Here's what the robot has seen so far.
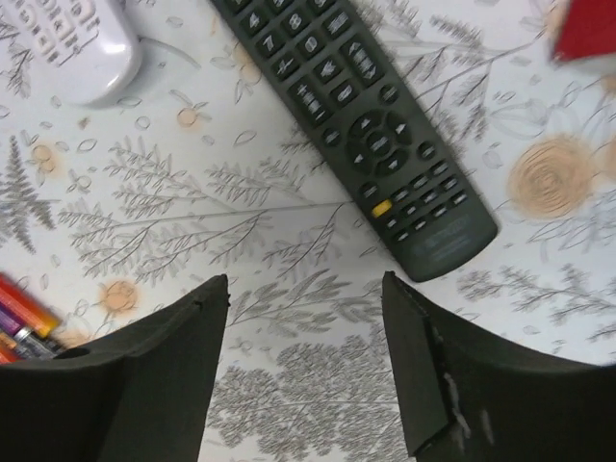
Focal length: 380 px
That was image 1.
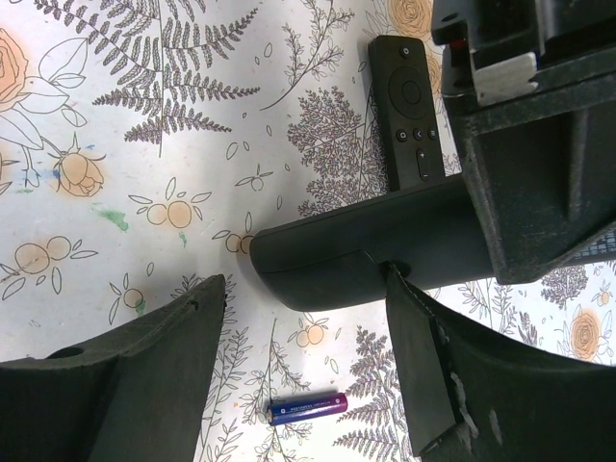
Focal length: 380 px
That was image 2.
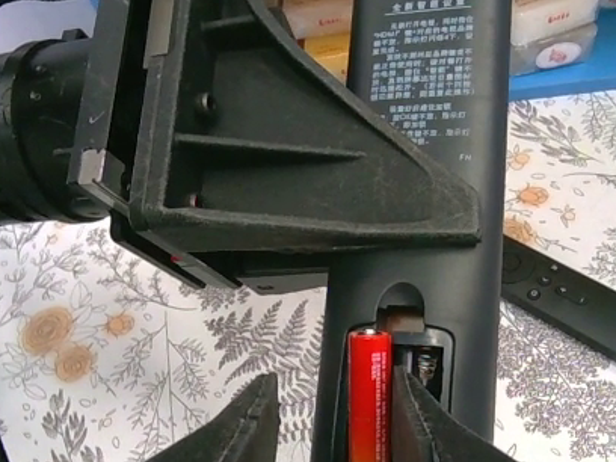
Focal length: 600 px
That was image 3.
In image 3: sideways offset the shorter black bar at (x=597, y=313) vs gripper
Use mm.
151 millimeters to the right
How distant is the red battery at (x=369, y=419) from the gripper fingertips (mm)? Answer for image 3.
about 13 millimeters
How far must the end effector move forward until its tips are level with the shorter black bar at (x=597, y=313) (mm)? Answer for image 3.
about 141 millimeters
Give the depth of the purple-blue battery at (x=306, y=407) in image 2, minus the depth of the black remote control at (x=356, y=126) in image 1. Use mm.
31 millimeters
